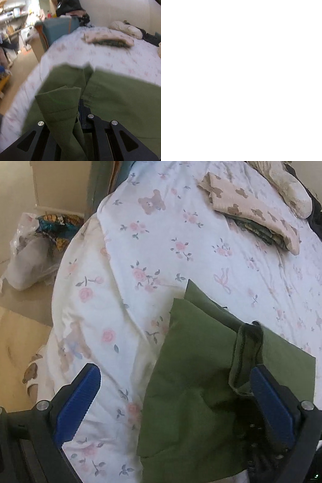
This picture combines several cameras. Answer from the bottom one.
the point at [220, 312]/the plastic bag at [30, 252] closer to camera = point at [220, 312]
the point at [225, 178]/the bed at [204, 246] closer to camera = bed at [204, 246]
the point at [109, 409]/the point at [173, 220] closer to camera = point at [109, 409]
the point at [265, 214]/the pants at [195, 392] closer to camera = pants at [195, 392]
sensor-to-point at [153, 462] distance (cm) = 18.0
